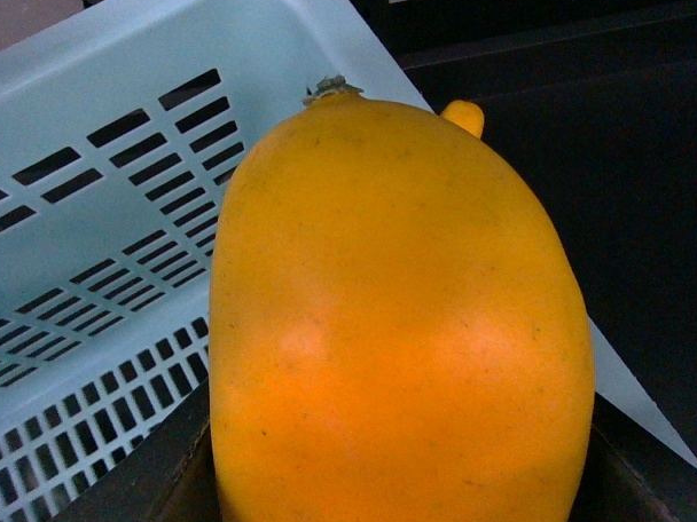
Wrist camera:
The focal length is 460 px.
Q1. For this image, determine the depth of the surface at (124, 286). No need to be exact. Tell me briefly.
A1. The surface at (124, 286) is at a depth of 11 inches.

Q2. Work out how far the surface at (617, 412) is from the camera's viewpoint. No need to be exact. Tell me briefly.
A2. The distance between the lens and the surface at (617, 412) is 3 inches.

Q3. Find the real distance, not the image one, between the surface at (447, 501) and the surface at (312, 118). No need to be exact. Tell me briefly.
A3. The Euclidean distance from the surface at (447, 501) to the surface at (312, 118) measures 2 inches.

Q4. What's the z-distance of the surface at (312, 118) from the camera? No need to be exact. Tell me briefly.
A4. The surface at (312, 118) lies at roughly 3 inches from the camera.

Q5. what depth is the surface at (611, 501) at
No need to be exact. Tell me briefly.
A5. Measured from the camera, the surface at (611, 501) is 3 inches away.

